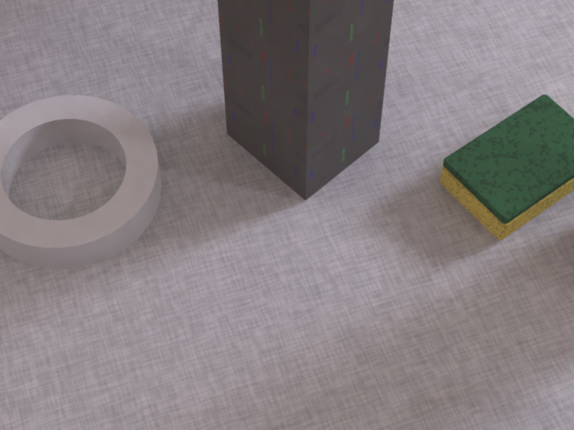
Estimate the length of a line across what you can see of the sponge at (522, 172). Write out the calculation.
Actual size ≈ 6.0 cm
Opposite edges: (491, 128), (547, 208)
Apparent size = sqrt((547 - 491)^2 + (208 - 128)^2) = 98 px
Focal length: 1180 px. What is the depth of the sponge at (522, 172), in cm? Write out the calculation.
Depth = focal length * actual size / apparent size = 1180 * 6.0 / 98 = 72.2 cm
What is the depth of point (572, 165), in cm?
71.7
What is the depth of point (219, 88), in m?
0.78
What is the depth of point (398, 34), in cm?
80.9
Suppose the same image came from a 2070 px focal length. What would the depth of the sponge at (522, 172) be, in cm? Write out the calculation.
Depth = focal length * actual size / apparent size = 2070 * 6.0 / 98 = 126.7 cm
